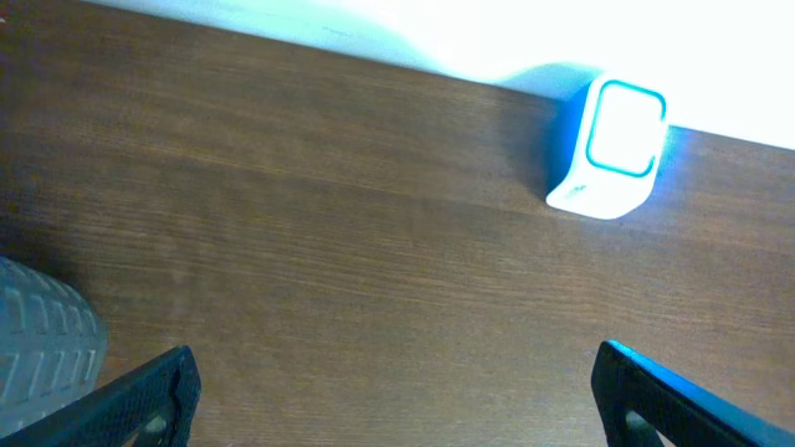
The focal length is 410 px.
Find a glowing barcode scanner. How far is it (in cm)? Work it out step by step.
Location: (609, 150)
Opposite edges: (591, 216), (625, 82)
Span in the image = sqrt((625 - 591)^2 + (216 - 82)^2) = 138 px
Real span ≈ 13.8 cm
Distance = focal length * real span / span in the image = 410 * 13.8 / 138 = 41.0 cm
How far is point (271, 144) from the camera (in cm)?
39.5
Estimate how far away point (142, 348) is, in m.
0.329
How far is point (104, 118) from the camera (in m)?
0.372
